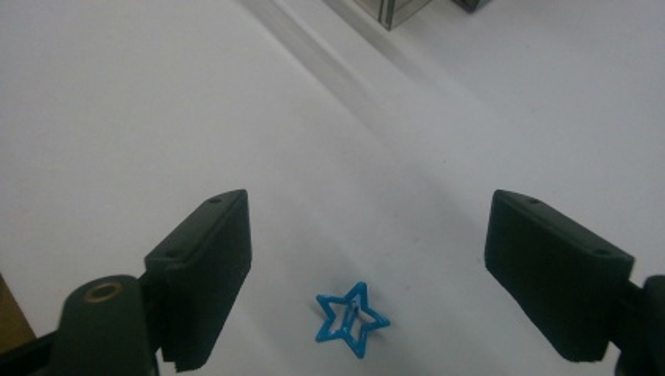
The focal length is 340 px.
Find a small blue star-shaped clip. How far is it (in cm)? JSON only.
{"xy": [356, 301], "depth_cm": 15.0}
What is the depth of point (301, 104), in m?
0.186
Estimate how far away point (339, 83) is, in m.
0.192
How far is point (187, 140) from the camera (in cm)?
17.5
